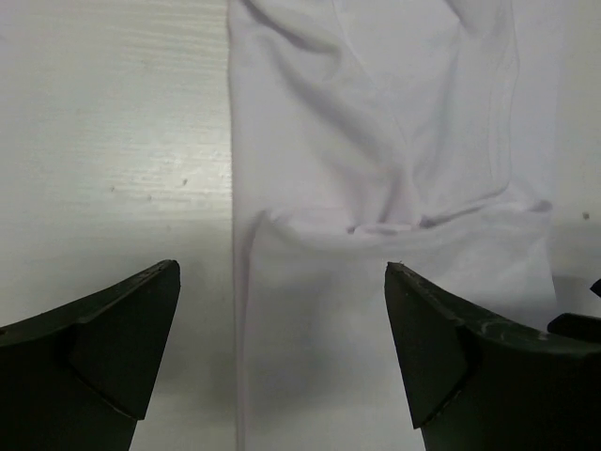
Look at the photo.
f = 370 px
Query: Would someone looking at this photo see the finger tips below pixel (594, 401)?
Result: No.
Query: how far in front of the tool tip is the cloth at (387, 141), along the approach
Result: Roughly 0.103 meters.
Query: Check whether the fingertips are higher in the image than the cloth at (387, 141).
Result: No.
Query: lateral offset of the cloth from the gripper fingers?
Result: 0.062 meters right, approximately.
